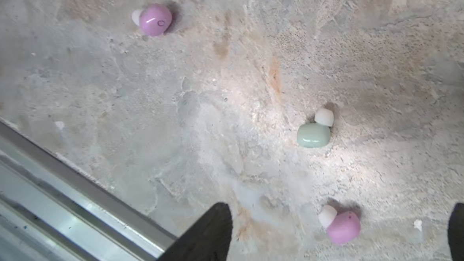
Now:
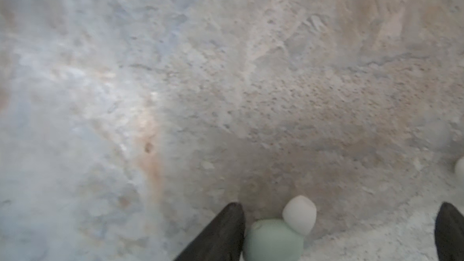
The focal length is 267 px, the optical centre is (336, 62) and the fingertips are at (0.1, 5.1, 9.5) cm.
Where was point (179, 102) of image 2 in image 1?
[286, 52]
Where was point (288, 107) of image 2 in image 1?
[339, 54]
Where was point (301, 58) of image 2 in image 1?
[344, 25]
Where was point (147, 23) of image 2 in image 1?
[273, 15]
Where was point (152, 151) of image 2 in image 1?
[276, 77]
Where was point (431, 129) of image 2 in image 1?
[442, 67]
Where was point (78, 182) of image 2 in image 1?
[249, 91]
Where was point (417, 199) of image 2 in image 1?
[438, 122]
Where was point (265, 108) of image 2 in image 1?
[327, 55]
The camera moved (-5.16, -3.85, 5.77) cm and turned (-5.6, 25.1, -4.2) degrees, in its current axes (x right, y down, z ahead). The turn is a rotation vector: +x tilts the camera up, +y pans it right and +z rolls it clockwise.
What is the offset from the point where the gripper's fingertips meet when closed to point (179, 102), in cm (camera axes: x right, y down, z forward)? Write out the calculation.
In image 1: (286, 52)
Lens distortion: small
With the camera's turn undone = (286, 52) rotated by (5.6, -25.1, 4.2) degrees = (145, 11)
Disparity in y = 11 − 102 = -91 px
Pixels from centre = 11 − 62 = -51 px
Depth = (focal length × move down − pixels from centre × move ahead) ÷ disparity = (267 × (-3.85) − (-51) × 5.77) ÷ (-91) = (-1027.95 − (-294.27)) ÷ (-91) = -733.68 ÷ (-91) = 8.1 cm
Right of the camera = (x − centre x) × depth ÷ focal length = (179 − 336) × 8.1 ÷ 267 = -4.8 cm
Down from the camera = (y − centre y) × depth ÷ focal length = (102 − 62) × 8.1 ÷ 267 = 1.2 cm
From the fingertips = (right, down, depth) − fingertips = (-4.8, 1.2, 8.1) − (0.1, 5.1, 9.5) = (-4.9, -3.9, -1.4) cm
Between the fingers? no
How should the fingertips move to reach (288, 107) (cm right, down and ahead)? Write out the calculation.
In image 1: (339, 54)
Lens distortion: small
With the camera's turn undone = (339, 54) rotated by (5.6, -25.1, 4.2) degrees = (216, 21)
Disparity in y = 21 − 107 = -86 px
Pixels from centre = 21 − 62 = -41 px
Depth = (focal length × move down − pixels from centre × move ahead) ÷ disparity = (267 × (-3.85) − (-41) × 5.77) ÷ (-86) = (-1027.95 − (-236.57)) ÷ (-86) = -791.38 ÷ (-86) = 9.2 cm
Right of the camera = (x − centre x) × depth ÷ focal length = (288 − 336) × 9.2 ÷ 267 = -1.7 cm
Down from the camera = (y − centre y) × depth ÷ focal length = (107 − 62) × 9.2 ÷ 267 = 1.6 cm
From the fingertips = (right, down, depth) − fingertips = (-1.7, 1.6, 9.2) − (0.1, 5.1, 9.5) = (-1.8, -3.5, -0.3) cm
Between the fingers? no
